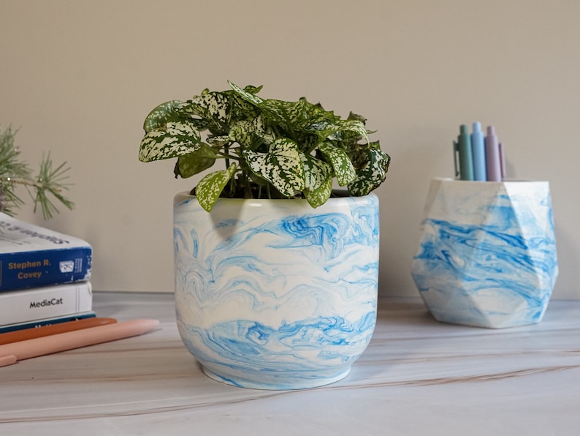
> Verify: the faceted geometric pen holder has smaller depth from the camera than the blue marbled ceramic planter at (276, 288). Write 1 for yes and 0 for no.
0
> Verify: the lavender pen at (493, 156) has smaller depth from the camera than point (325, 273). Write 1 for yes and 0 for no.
0
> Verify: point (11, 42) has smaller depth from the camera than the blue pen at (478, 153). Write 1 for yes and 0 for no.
0
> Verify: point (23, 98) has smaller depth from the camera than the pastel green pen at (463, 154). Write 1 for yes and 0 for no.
0
